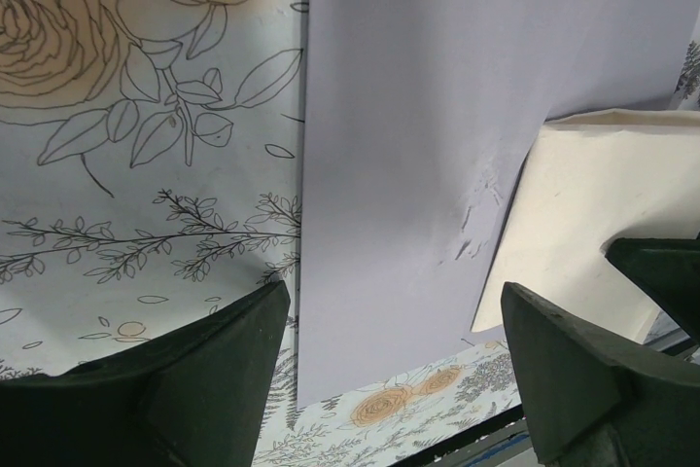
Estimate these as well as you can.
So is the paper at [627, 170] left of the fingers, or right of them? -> right
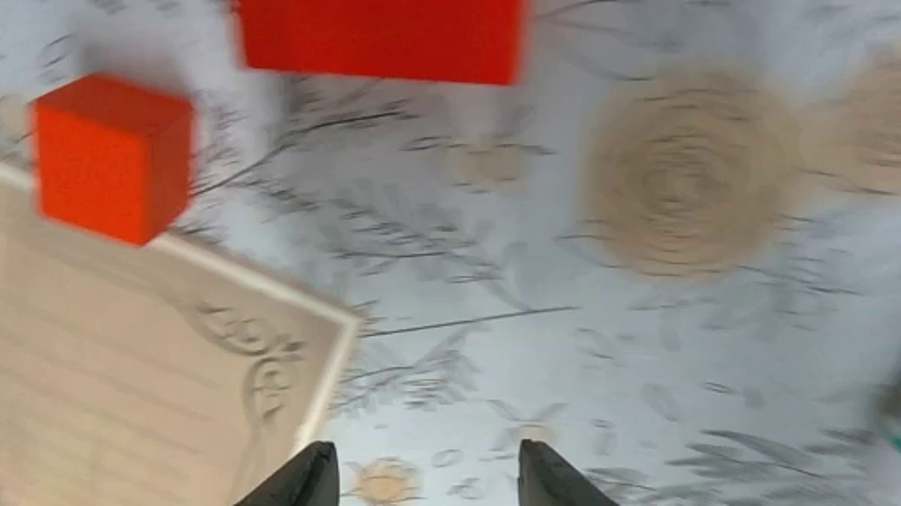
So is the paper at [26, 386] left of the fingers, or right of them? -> left
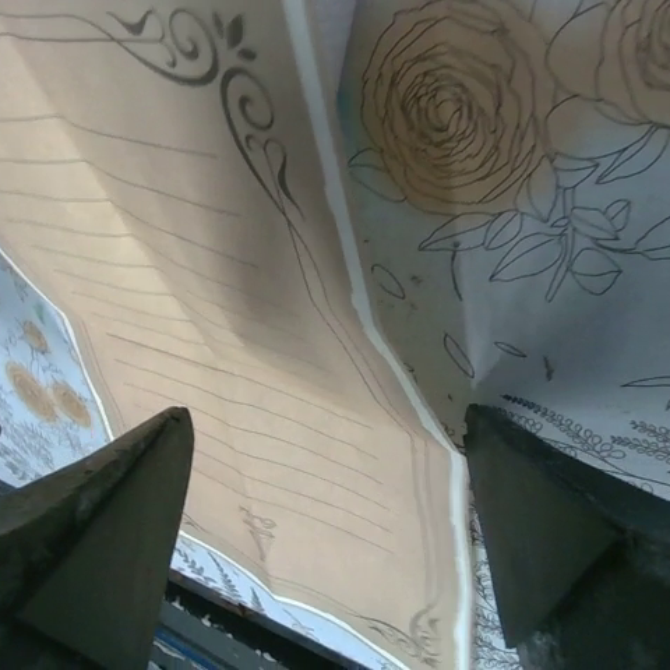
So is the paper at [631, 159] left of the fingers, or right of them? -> right
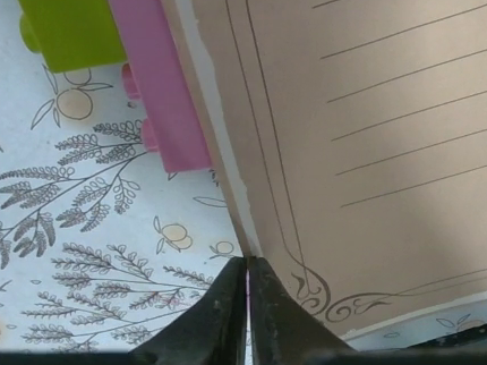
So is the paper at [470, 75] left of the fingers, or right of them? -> right
